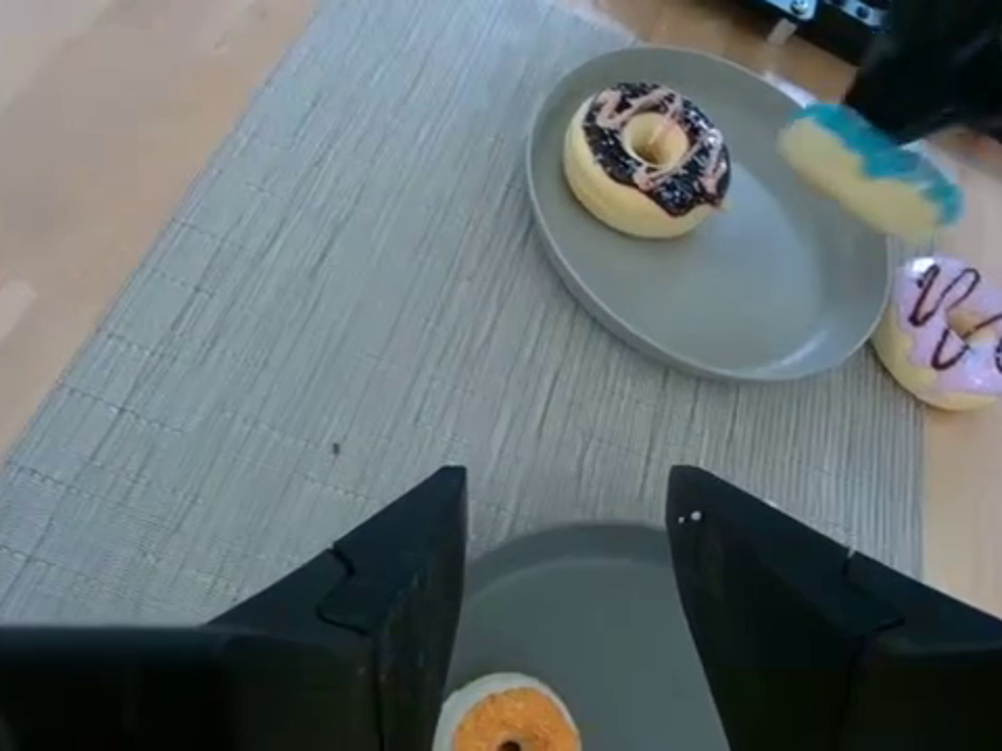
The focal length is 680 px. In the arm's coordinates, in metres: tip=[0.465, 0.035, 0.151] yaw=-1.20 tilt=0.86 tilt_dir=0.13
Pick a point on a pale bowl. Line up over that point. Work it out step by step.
Pale bowl: at (788, 263)
Spot straight below the gripper: (424, 628)
Error right in the picture ≈ 0.182 m
Error up in the picture ≈ 0.190 m
Picture right, in the arm's axes = (cos(yaw), sin(yaw)) = (cos(-1.20), sin(-1.20)) = (0.362, -0.932)
Picture up, in the arm's axes = (-sin(yaw), cos(yaw)) = (0.932, 0.362)
Move = error right * picture right + error up * picture up = 0.182 * (0.362, -0.932) + 0.190 * (0.932, 0.362) = (0.243, -0.101) m
New position = tip + move = (0.465, 0.035) + (0.243, -0.101) = (0.708, -0.066) m
Length of the move = sqrt(0.243^2 + (-0.101)^2) = 0.263 m
Already lined up (within 0.02 m)? 0.263 >= 0.02, so no
